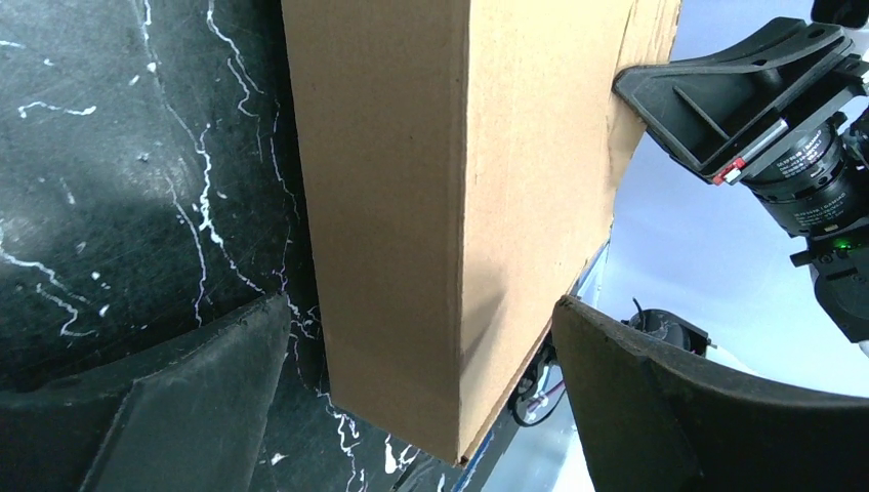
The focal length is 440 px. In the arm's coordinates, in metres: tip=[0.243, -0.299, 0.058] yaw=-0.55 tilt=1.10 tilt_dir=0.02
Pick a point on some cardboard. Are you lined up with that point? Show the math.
Cardboard: at (468, 132)
Going straight down, the gripper lands at: (419, 302)
Gap right in the picture ≈ -0.014 m, ignoring height (the point only appears right of the landing spot because of the viewpoint)
Gap up in the picture ≈ 0.058 m
Picture right, in the arm's axes = (cos(yaw), sin(yaw)) = (cos(-0.55), sin(-0.55)) = (0.853, -0.523)
Picture up, in the arm's axes = (-sin(yaw), cos(yaw)) = (0.523, 0.853)
Move = gap right × picture right + gap up × picture up = -0.014 × (0.853, -0.523) + 0.058 × (0.523, 0.853) = (0.018, 0.057) m
New position = tip + move = (0.243, -0.299) + (0.018, 0.057) = (0.261, -0.242) m
Length of the move = √(0.018² + 0.057²) = 0.060 m
Lined up (within 0.02 m)? 0.060 ≥ 0.02, so no
